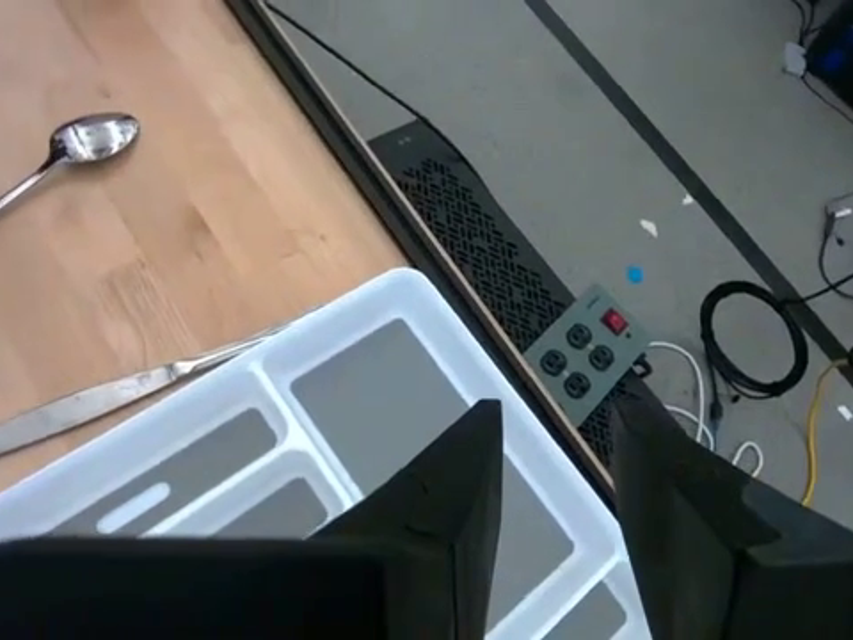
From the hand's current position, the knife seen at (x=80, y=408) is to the left.
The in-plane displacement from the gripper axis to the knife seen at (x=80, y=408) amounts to 28 centimetres left and 12 centimetres down.
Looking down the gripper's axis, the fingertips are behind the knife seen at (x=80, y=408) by 22 centimetres.
